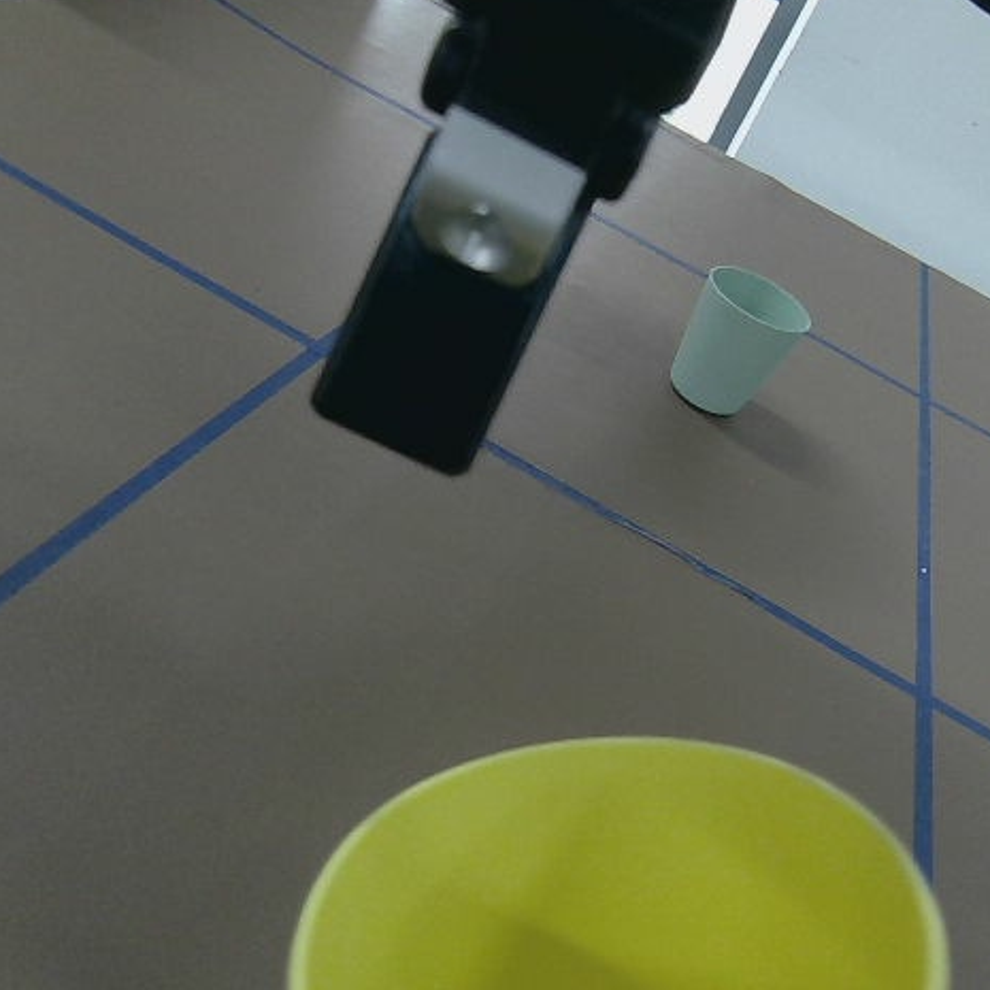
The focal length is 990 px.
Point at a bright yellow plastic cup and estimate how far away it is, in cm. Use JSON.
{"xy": [601, 863], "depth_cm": 18.2}
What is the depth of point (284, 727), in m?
0.38
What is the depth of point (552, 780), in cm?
18.1
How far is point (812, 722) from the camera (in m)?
0.51
